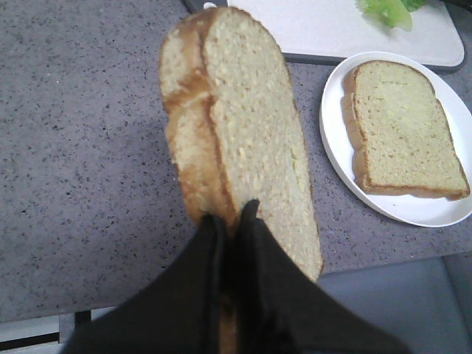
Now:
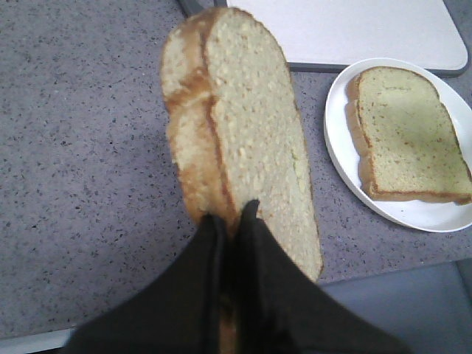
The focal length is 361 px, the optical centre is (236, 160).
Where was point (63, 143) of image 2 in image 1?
[55, 127]
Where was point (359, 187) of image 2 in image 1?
[353, 181]
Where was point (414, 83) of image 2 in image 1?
[410, 78]
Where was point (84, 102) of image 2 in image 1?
[77, 86]
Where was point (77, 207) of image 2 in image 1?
[67, 193]
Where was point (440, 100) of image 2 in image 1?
[436, 96]
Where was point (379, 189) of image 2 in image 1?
[373, 182]
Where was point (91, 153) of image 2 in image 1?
[84, 138]
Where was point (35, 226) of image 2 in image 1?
[24, 211]
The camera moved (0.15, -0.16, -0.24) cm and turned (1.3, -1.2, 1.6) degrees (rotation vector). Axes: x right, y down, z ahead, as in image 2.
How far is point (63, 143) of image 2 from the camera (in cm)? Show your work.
In image 1: (55, 127)
Lens distortion: small
Without the rotation = (55, 127) rotated by (-1.3, 1.2, -1.6) degrees = (64, 140)
Shift in y = 140 - 143 = -3 px, too small to triangulate
Depth by eye: about 27.4 cm
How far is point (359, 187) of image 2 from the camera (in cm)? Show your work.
In image 1: (353, 181)
Lens distortion: small
Without the rotation = (353, 181) rotated by (-1.3, 1.2, -1.6) degrees = (362, 186)
Shift in x = 362 - 359 = 3 px, too small to triangulate
Depth by eye: about 32.4 cm
